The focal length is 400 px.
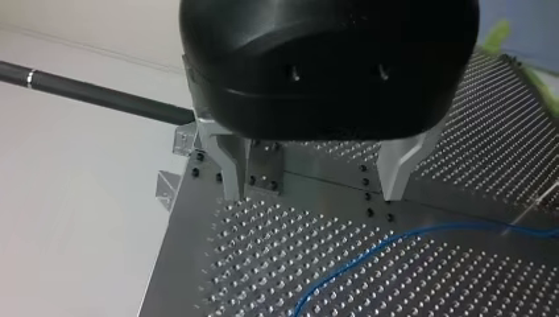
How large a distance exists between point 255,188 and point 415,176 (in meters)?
0.28

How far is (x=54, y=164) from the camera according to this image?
4.325 ft

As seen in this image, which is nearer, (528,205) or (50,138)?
(528,205)

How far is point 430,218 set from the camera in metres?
0.58

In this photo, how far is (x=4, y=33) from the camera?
5.379 feet

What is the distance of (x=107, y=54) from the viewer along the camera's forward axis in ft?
5.67

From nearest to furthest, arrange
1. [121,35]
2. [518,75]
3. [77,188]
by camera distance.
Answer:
[518,75], [77,188], [121,35]

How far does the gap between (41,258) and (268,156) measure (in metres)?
0.87

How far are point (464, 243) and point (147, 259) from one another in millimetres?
919

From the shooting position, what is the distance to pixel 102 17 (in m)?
1.63

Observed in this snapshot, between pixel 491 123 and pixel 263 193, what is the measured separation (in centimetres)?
58.4

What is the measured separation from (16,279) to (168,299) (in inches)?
34.91

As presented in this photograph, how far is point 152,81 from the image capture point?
5.557ft

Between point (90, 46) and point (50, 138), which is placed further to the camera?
point (90, 46)

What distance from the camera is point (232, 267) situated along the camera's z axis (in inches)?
17.12

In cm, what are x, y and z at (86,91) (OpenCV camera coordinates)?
(-30.0, -12.0, 61.2)

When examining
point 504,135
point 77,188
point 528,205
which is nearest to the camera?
point 528,205

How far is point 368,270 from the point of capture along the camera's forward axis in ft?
1.59

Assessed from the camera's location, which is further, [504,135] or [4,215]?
[4,215]

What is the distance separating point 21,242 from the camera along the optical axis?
1.11 meters

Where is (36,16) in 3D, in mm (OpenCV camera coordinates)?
(-1012, -630, 1637)

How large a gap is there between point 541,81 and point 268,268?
42.03 inches

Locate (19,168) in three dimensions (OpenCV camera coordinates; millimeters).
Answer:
(-837, -8, 1270)
